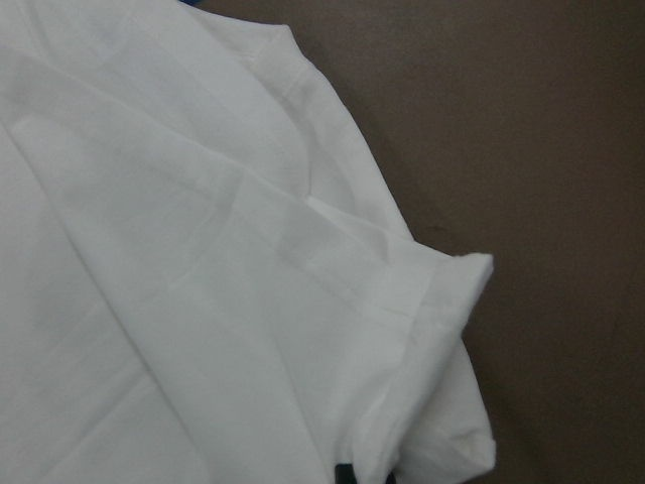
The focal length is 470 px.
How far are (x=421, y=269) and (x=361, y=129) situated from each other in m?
0.079

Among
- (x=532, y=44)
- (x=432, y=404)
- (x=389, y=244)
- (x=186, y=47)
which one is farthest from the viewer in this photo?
(x=186, y=47)

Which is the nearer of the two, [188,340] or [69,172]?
[188,340]

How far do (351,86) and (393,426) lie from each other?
0.157 meters

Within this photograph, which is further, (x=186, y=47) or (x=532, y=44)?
(x=186, y=47)

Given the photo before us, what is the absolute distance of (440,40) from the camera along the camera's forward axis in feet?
0.745

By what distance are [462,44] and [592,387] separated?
166mm

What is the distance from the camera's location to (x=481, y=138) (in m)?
0.219

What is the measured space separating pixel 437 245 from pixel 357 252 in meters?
0.040

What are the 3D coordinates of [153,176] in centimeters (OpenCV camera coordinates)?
(-8.4, -3.1, 23.1)

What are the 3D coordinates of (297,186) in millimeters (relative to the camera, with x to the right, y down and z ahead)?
(-12, -25, 217)

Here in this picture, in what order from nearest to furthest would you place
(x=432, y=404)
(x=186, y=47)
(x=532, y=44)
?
(x=432, y=404) → (x=532, y=44) → (x=186, y=47)

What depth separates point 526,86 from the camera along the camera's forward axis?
220 millimetres

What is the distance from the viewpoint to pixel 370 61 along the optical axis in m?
0.230

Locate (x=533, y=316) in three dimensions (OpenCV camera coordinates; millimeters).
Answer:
(92, 33, 205)

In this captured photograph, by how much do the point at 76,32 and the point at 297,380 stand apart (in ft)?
0.722

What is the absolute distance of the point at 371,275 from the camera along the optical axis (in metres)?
0.194

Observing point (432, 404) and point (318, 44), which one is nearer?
point (432, 404)

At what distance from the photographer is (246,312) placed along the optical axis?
0.205m

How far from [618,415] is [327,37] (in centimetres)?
21.7

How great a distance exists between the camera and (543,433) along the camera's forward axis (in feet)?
0.646

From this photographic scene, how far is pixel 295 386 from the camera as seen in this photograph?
186 mm

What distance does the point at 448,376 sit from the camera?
6.57 inches
